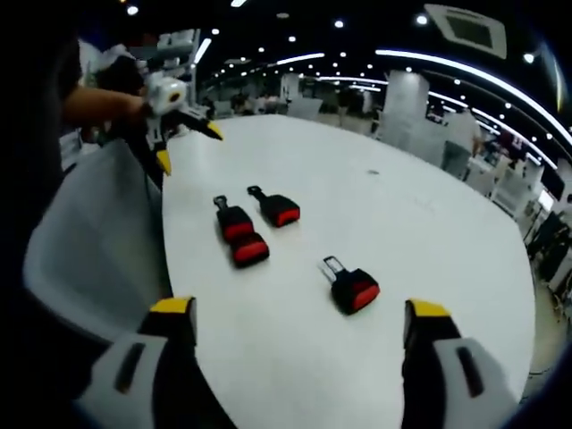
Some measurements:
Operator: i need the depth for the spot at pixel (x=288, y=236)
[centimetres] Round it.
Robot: 31
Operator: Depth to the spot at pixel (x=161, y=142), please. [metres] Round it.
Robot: 0.26
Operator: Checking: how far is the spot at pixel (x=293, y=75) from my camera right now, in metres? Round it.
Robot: 4.54
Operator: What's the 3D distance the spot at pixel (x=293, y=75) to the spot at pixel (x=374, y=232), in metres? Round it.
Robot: 6.10
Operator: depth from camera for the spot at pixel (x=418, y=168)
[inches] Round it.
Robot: 29
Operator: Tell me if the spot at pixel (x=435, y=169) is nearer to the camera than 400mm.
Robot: nope
